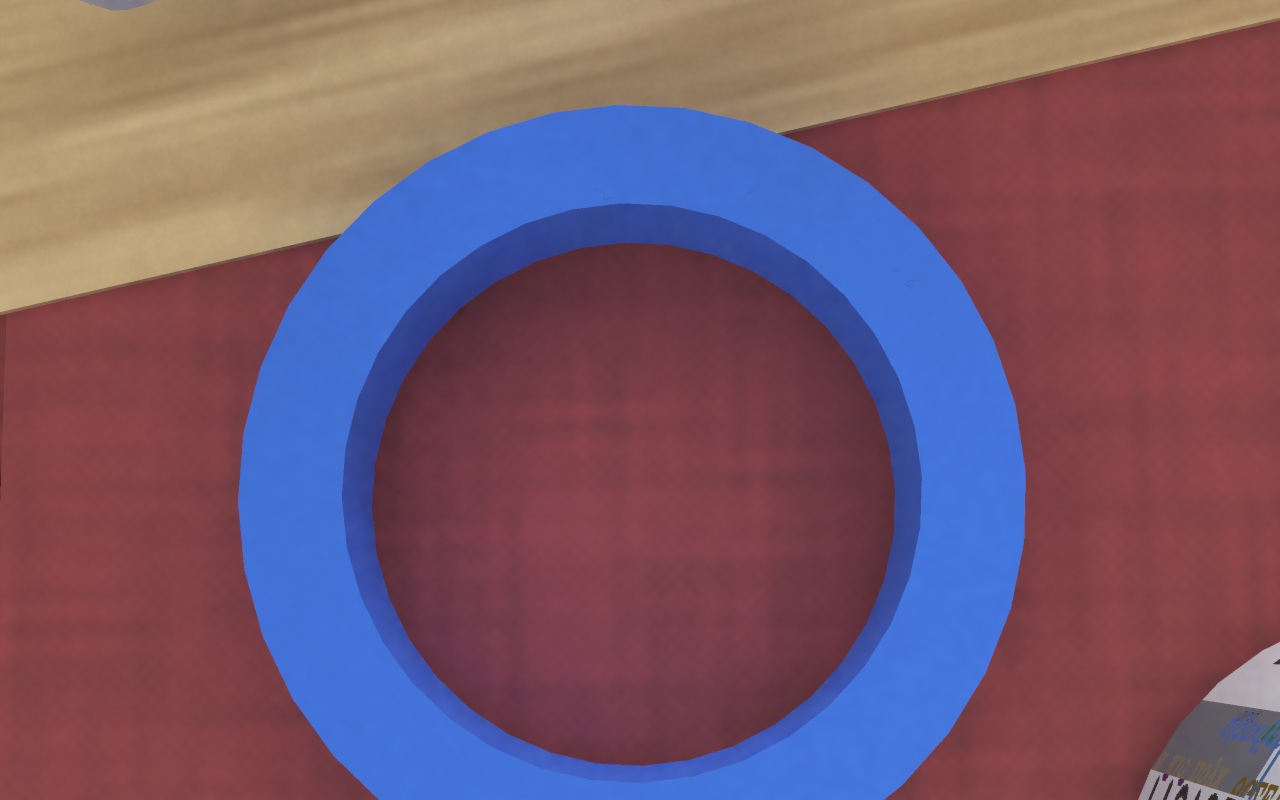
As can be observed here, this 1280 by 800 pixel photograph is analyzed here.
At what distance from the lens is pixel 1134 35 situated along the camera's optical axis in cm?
25.1

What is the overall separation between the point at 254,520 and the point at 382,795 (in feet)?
0.13

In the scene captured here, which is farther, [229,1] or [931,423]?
[229,1]

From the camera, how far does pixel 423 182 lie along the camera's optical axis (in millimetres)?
224

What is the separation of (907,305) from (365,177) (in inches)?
3.29

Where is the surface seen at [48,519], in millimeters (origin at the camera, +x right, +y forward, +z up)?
(-86, 245, -17)

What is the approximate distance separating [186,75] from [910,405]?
0.12 metres

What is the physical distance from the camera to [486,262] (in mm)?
233

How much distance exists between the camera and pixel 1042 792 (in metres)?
0.24

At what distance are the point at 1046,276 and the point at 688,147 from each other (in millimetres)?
61

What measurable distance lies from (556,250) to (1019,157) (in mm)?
71

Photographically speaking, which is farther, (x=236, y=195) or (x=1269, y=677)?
(x=236, y=195)

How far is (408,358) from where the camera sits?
24.0 centimetres

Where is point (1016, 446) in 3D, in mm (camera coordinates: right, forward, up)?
(49, 219, -6)

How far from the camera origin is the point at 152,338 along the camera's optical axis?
24.8 cm

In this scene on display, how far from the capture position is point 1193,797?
0.698ft

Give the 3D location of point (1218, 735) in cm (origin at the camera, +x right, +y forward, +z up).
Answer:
(7.5, 21.8, -4.4)

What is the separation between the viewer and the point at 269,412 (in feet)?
0.72

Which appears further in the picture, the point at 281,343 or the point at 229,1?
the point at 229,1

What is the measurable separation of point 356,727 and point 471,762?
0.051 ft

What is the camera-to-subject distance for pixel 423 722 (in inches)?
8.48
